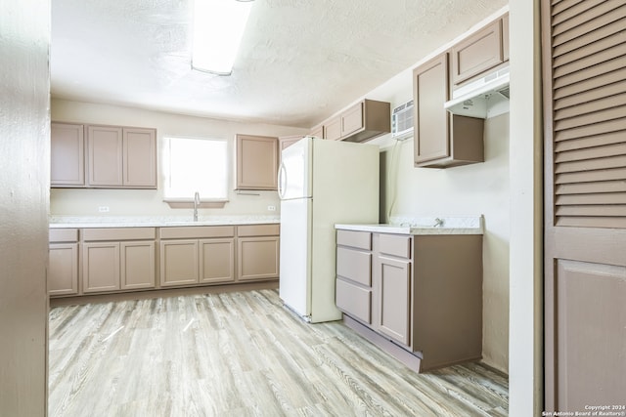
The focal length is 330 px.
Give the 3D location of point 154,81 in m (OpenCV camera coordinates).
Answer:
(-1.65, -1.32, 3.44)

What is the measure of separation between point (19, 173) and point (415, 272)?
1.99m

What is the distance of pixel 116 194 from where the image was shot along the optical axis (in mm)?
4301

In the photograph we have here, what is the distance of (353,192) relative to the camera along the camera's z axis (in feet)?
10.6

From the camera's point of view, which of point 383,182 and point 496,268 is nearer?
point 496,268

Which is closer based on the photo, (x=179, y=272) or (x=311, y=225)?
(x=311, y=225)

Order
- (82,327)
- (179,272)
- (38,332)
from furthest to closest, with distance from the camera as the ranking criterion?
(179,272)
(82,327)
(38,332)

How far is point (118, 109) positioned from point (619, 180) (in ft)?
16.1

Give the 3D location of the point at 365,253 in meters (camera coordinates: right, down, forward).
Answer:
(0.42, 0.36, 2.66)

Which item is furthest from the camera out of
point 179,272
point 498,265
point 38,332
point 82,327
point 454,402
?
point 179,272

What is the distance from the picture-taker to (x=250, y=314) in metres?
3.31

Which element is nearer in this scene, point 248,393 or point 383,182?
point 248,393

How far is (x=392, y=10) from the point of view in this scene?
223 cm

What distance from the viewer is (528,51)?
1115 mm

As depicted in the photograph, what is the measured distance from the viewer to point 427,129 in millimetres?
2424

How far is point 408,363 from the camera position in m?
2.21

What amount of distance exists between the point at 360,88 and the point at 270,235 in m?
2.20

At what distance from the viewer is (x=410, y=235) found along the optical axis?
2.16 metres

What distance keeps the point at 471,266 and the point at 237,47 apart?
2412 millimetres

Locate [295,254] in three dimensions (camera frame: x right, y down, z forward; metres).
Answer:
(-0.17, 0.46, 3.31)

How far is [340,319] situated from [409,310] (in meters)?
1.16

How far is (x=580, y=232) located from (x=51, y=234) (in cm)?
443

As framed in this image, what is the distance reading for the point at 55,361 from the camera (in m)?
2.23
